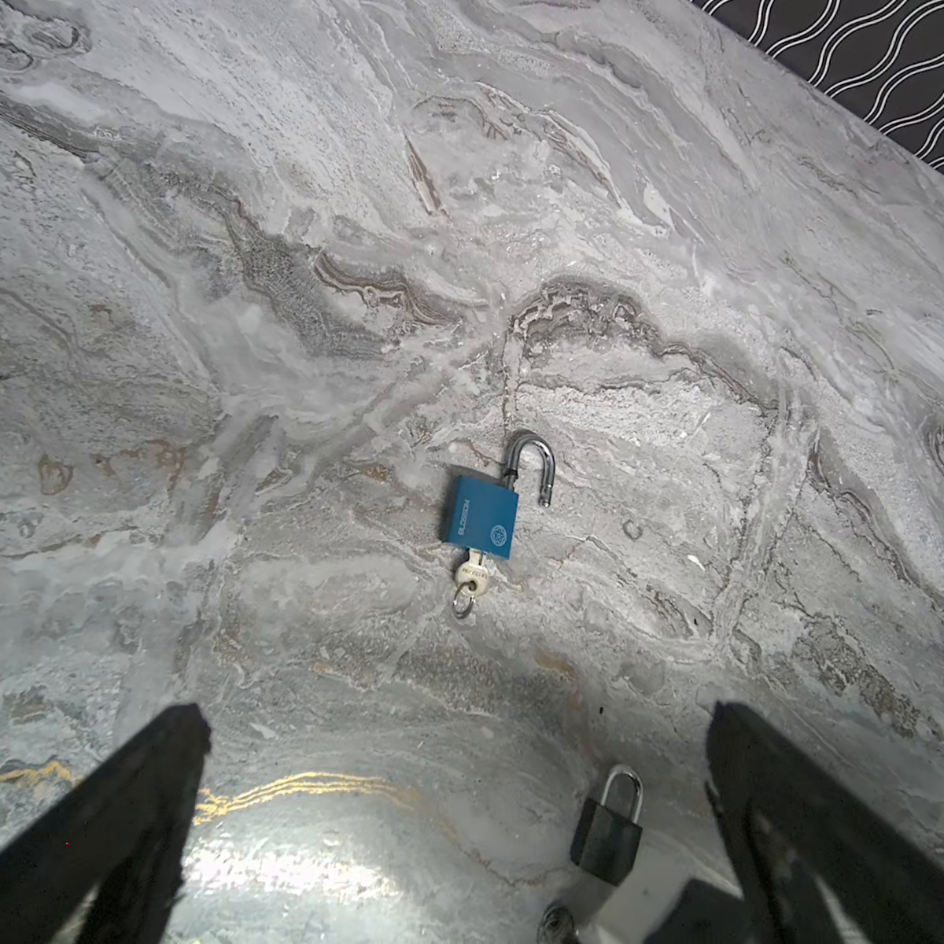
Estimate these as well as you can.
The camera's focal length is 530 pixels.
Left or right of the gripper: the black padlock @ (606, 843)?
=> right
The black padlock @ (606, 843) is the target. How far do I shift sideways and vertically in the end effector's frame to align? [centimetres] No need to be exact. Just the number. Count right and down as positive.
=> (8, 20)
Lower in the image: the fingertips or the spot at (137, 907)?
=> the spot at (137, 907)
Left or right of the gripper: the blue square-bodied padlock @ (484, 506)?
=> right
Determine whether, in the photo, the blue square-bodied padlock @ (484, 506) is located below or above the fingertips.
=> above
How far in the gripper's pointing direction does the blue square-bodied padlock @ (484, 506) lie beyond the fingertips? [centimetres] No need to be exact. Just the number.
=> 17
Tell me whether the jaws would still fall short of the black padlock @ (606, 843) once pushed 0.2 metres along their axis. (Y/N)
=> N
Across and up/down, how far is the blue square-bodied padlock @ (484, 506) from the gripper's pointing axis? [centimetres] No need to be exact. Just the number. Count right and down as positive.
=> (2, 7)
